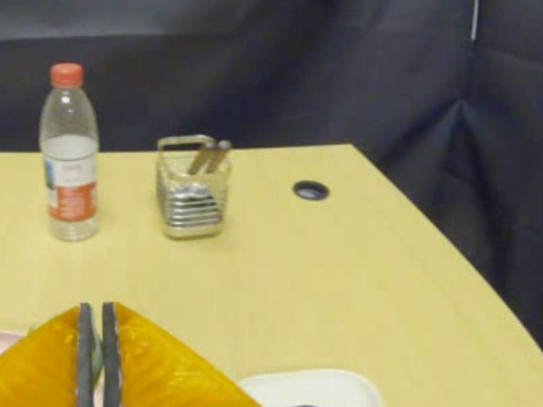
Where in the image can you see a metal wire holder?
(192, 187)

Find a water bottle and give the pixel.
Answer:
(67, 156)

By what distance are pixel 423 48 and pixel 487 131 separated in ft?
0.858

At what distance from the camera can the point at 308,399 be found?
1.109ft

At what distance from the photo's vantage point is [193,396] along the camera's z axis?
3.93 inches

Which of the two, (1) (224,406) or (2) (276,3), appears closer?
(1) (224,406)

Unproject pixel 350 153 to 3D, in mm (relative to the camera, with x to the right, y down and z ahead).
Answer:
(156, -102, 840)

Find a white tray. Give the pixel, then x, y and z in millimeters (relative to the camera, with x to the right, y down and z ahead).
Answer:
(343,406), at (78, 196, 330)

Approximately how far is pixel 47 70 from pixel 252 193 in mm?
462

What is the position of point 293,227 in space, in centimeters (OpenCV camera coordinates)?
(3.1, 3.7, 59.6)

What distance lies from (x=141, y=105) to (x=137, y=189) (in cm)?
26.9

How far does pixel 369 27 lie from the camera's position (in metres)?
0.864

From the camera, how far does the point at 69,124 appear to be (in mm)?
408

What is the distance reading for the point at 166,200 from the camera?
52.2 cm

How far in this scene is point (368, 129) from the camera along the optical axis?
1.001m

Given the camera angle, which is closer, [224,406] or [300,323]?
[224,406]

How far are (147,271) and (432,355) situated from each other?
33.3cm

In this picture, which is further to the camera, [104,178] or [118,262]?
[104,178]

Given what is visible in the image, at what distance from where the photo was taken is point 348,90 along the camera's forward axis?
943mm

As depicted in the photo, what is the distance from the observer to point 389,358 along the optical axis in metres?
0.400
